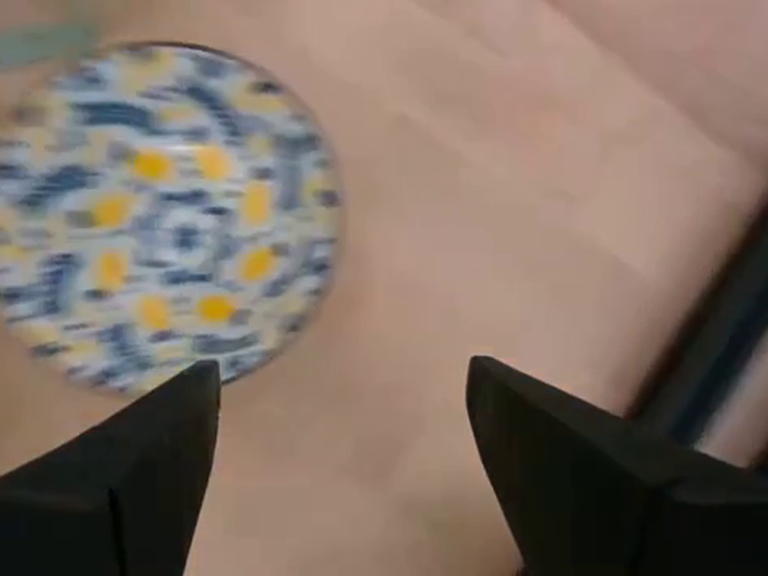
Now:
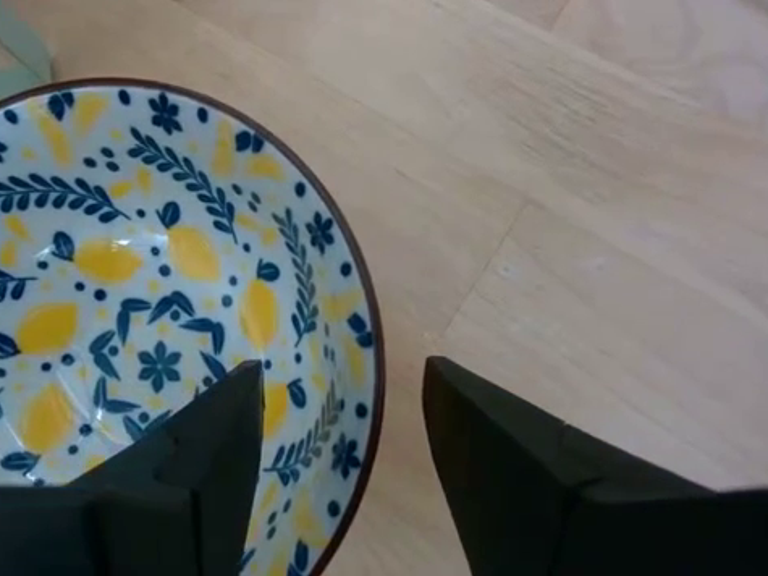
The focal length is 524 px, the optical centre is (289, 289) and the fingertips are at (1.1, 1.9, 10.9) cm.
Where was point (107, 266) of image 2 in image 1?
[155, 168]
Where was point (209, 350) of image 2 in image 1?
[221, 227]
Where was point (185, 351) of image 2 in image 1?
[204, 228]
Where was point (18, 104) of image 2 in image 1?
[108, 53]
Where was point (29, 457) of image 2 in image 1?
[100, 292]
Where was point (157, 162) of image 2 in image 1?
[199, 98]
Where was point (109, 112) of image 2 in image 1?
[179, 65]
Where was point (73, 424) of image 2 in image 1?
[124, 275]
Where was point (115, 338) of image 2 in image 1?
[157, 219]
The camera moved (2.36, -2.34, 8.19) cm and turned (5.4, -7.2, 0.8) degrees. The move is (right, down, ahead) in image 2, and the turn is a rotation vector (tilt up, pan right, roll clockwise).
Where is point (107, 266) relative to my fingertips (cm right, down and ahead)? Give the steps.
In image 1: (155, 168)
Lens distortion: small
Corrected for the turn = (155, 168) rotated by (-5.4, 7.2, -0.8) degrees = (224, 223)
Shift in x = 224 − 107 = 117 px
Pixels from centre = 224 − 289 = -65 px
Depth = (focal length × move right − pixels from centre × move ahead) / shift = (524 × 2.36 − (-65) × 8.19) / 117 = (1236.64 − (-532.35)) / 117 = 1768.99 / 117 = 15.1 cm
Right of the camera = (x − centre x) × depth / focal length = (107 − 289) × 15.1 / 524 = -5.2 cm
Down from the camera = (y − centre y) × depth / focal length = (266 − 289) × 15.1 / 524 = -0.7 cm
From the fingertips = (right, down, depth) − fingertips = (-5.2, -0.7, 15.1) − (1.1, 1.9, 10.9) = (-6.3, -2.6, 4.2) cm
Would closing now pinch that exact spot? no
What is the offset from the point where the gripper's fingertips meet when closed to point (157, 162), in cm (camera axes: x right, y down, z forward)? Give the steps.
In image 1: (199, 98)
Lens distortion: small
Corrected for the turn = (199, 98) rotated by (-5.4, 7.2, -0.8) degrees = (265, 155)
Shift in x = 265 − 157 = 108 px
Pixels from centre = 265 − 289 = -24 px
Depth = (focal length × move right − pixels from centre × move ahead) / shift = (524 × 2.36 − (-24) × 8.19) / 108 = (1236.64 − (-196.56)) / 108 = 1433.2 / 108 = 13.3 cm
Right of the camera = (x − centre x) × depth / focal length = (157 − 289) × 13.3 / 524 = -3.4 cm
Down from the camera = (y − centre y) × depth / focal length = (162 − 289) × 13.3 / 524 = -3.2 cm
From the fingertips = (right, down, depth) − fingertips = (-3.4, -3.2, 13.3) − (1.1, 1.9, 10.9) = (-4.5, -5.1, 2.4) cm
Would closing now pinch that exact spot? no
